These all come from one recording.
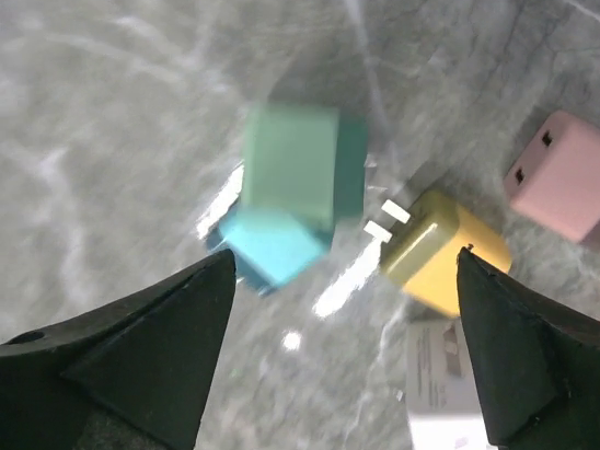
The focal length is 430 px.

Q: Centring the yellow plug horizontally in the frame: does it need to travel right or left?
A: Left.
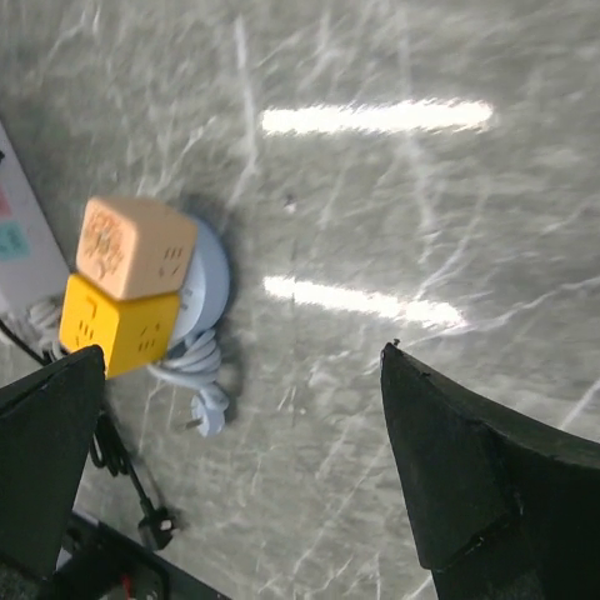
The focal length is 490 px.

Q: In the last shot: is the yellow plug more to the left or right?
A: Left.
